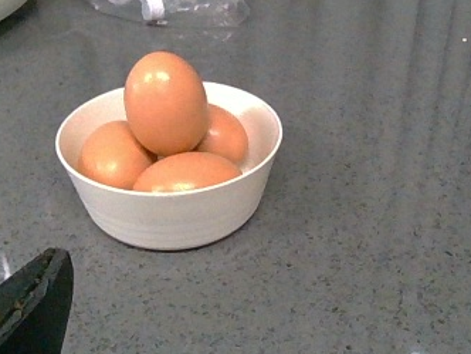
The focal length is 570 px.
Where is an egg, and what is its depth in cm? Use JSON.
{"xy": [165, 98], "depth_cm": 27.8}
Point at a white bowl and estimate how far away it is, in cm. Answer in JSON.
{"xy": [183, 219], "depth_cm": 26.6}
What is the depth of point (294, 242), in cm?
29.5
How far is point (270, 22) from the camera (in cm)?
59.3
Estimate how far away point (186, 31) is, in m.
0.57
